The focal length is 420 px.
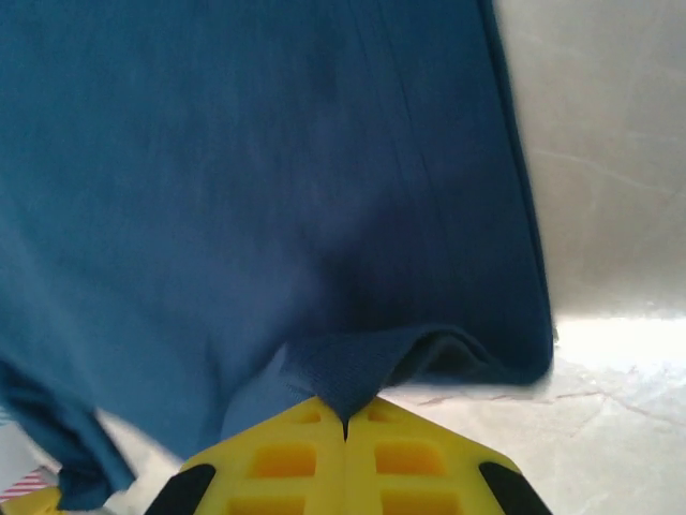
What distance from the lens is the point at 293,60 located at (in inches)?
3.95

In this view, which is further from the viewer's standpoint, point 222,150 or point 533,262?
point 222,150

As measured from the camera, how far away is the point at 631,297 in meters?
0.087

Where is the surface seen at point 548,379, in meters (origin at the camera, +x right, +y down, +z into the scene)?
(0.053, 0.030, 0.105)

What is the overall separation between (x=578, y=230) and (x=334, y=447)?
0.066 meters

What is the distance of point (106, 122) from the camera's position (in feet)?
0.481

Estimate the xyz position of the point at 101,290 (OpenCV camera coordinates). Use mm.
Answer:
(-113, 15, 200)

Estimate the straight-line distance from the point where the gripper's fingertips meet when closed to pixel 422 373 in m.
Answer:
0.031

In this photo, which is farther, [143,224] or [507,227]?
[143,224]

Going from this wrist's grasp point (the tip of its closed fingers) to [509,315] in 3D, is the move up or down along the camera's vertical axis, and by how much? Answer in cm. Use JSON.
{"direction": "up", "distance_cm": 2.1}

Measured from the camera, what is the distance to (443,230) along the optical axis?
10.1cm

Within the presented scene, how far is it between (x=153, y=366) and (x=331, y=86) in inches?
6.72

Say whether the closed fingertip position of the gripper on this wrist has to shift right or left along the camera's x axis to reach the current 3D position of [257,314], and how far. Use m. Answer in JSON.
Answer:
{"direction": "left", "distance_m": 0.029}

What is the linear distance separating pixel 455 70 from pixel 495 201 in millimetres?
29

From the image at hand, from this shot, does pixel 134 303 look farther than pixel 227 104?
Yes

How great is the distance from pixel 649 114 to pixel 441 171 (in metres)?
0.039

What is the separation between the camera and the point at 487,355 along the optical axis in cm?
10.4

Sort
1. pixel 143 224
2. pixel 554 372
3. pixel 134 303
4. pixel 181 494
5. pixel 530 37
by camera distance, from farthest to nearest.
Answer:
pixel 134 303
pixel 143 224
pixel 554 372
pixel 530 37
pixel 181 494

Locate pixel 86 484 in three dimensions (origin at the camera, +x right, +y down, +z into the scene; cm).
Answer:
(-21.9, 19.6, 36.2)

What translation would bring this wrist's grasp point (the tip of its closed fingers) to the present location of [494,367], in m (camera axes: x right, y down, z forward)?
(0.038, -0.008, 0.012)

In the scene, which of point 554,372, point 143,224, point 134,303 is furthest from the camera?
point 134,303

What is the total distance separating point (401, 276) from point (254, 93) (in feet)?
0.200

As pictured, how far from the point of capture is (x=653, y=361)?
3.53 inches

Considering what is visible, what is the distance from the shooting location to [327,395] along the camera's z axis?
8.3cm

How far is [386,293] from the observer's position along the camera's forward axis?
0.115 meters

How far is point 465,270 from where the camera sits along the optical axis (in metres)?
0.102

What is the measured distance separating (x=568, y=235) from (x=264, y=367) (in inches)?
4.40
